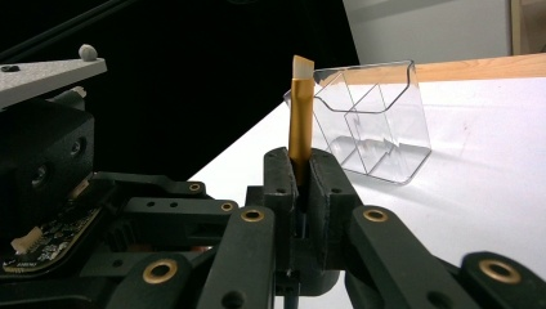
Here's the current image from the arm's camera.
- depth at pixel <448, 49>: 129cm
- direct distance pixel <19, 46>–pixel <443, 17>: 160cm
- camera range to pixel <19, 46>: 88cm
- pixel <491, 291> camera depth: 5cm
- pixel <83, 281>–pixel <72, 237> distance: 2cm
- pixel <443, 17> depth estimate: 122cm
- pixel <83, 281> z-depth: 8cm
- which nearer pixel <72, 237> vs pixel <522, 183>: pixel <72, 237>
